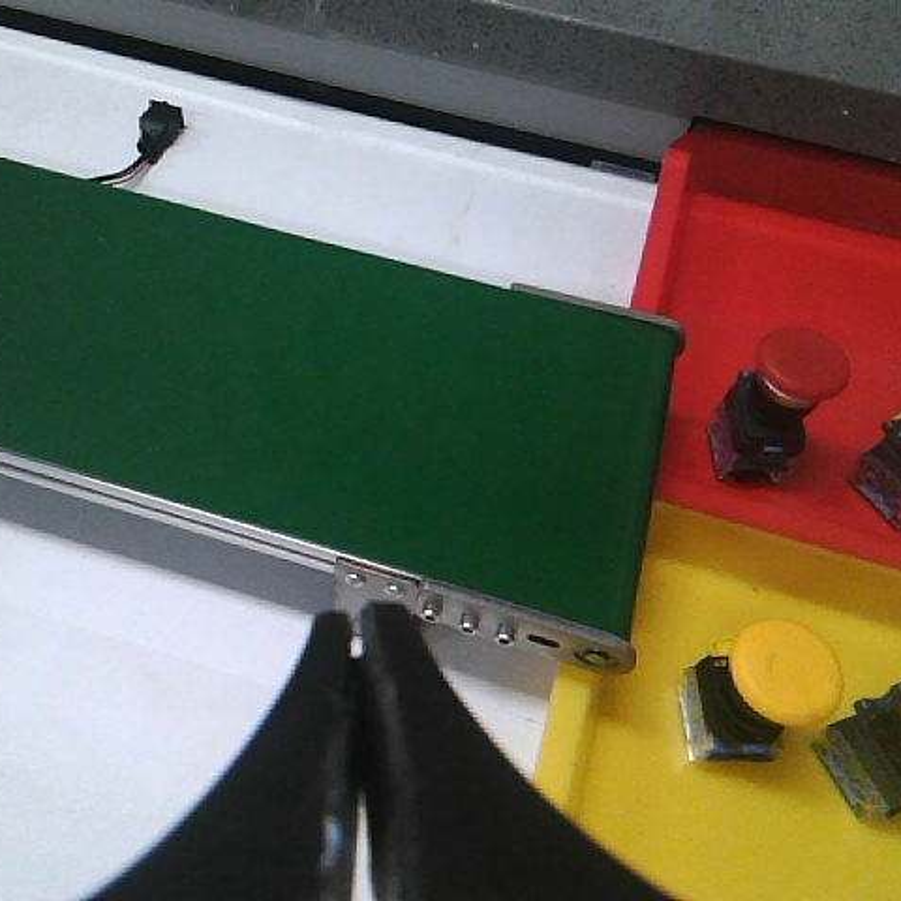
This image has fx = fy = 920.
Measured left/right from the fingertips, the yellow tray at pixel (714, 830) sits 13.2 centimeters right.
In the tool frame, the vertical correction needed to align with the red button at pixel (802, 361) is 3.7 centimeters down.
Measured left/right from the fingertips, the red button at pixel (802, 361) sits 17.8 centimeters right.
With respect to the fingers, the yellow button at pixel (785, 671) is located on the right.
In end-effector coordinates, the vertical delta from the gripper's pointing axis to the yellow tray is 19.7 centimeters down.
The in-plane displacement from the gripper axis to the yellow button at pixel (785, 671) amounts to 14.1 centimeters right and 11.7 centimeters down.
